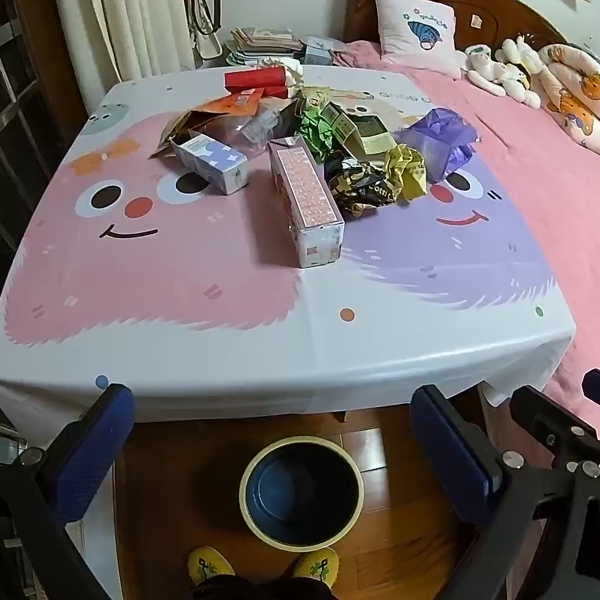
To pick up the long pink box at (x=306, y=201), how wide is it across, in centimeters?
about 4.0 centimeters

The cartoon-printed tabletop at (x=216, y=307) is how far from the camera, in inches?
about 10.9 inches

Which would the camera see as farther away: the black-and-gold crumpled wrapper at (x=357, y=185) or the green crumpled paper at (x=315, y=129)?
the green crumpled paper

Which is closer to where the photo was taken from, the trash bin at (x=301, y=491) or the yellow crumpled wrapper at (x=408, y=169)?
the yellow crumpled wrapper

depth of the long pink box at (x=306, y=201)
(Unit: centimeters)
about 27.0 centimeters

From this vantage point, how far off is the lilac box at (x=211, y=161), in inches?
about 12.9 inches

